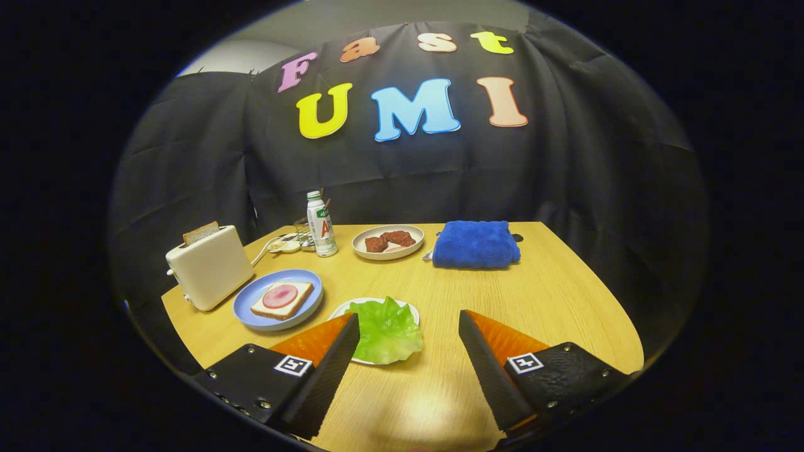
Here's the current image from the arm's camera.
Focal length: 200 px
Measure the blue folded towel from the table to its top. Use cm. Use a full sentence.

As it sits, the blue folded towel is 8.0 cm tall.

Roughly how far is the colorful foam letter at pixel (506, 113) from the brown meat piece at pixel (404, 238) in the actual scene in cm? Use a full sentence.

The distance of the colorful foam letter at pixel (506, 113) from the brown meat piece at pixel (404, 238) is about 68.8 cm.

